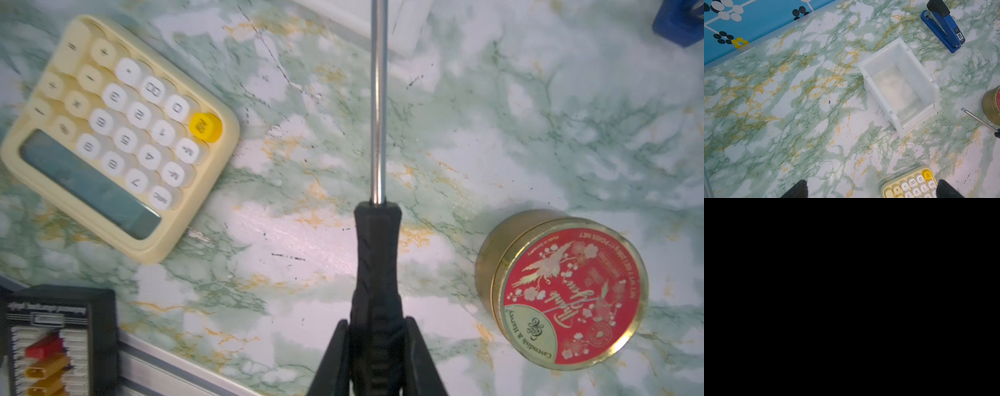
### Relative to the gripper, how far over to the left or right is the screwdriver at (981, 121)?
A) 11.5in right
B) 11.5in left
A) 11.5in right

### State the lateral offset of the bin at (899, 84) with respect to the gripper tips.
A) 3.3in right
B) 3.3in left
A) 3.3in right

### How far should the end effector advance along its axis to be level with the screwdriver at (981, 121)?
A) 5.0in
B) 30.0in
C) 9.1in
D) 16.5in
C) 9.1in

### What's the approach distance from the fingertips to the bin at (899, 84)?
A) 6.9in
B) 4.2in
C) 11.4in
C) 11.4in

